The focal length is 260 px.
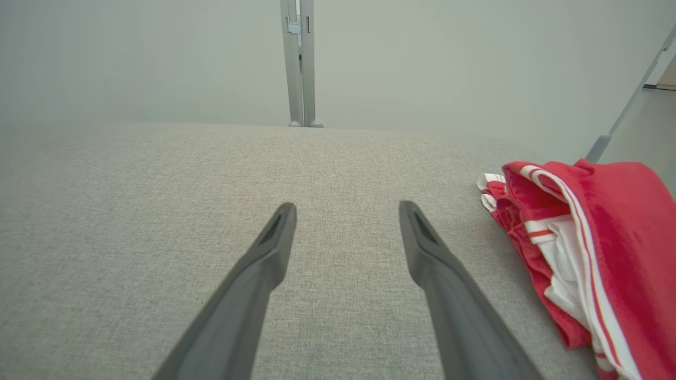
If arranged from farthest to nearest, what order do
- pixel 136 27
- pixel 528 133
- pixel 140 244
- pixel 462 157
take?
pixel 528 133 → pixel 136 27 → pixel 462 157 → pixel 140 244

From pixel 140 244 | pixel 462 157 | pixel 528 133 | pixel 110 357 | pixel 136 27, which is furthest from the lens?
pixel 528 133

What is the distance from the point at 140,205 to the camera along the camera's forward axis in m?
0.259

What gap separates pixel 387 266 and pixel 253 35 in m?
0.597

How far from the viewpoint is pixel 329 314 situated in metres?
0.178

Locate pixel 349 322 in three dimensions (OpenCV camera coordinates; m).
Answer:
(0.008, 0.089, 0.174)

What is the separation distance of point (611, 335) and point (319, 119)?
2.188 ft

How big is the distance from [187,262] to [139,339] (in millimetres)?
61

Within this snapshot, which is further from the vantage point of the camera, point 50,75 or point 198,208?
point 50,75

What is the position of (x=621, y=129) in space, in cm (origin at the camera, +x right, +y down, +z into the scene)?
(89.8, -19.7, 77.1)

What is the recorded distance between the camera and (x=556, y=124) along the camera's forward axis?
755 millimetres

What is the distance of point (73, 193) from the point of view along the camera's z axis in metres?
0.274

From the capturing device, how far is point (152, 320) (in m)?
0.169

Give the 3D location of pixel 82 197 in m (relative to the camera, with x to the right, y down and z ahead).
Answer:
(-0.274, 0.007, 0.269)

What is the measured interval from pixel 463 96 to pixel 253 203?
65.2 cm

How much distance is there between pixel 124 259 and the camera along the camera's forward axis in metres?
0.210

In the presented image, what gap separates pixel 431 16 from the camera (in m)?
0.568

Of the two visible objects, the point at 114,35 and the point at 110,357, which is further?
the point at 114,35

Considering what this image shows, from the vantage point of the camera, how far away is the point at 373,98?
678 millimetres

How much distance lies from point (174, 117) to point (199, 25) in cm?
25.3

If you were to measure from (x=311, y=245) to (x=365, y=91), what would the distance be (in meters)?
0.546

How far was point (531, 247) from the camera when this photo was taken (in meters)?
0.186

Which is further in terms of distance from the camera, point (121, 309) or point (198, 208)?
point (198, 208)
